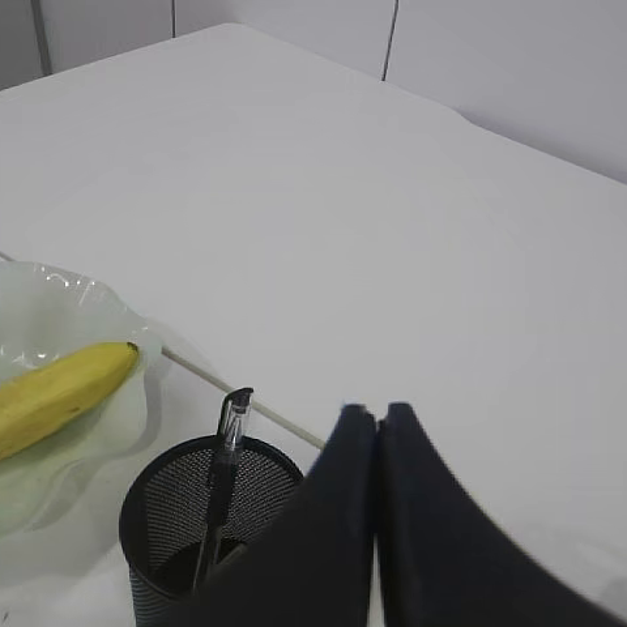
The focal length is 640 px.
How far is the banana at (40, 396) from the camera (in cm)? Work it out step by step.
Physical span ≈ 4.1 cm
Edge pixels: (29, 371), (57, 432)
Apparent span = √((57 - 29)² + (432 - 371)²) = 67 px
Depth = focal length · physical span / apparent span = 640 · 4.1 / 67 = 39.2 cm
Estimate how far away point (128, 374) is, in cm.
41.9
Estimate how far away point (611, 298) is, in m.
0.640
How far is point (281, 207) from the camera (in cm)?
67.2
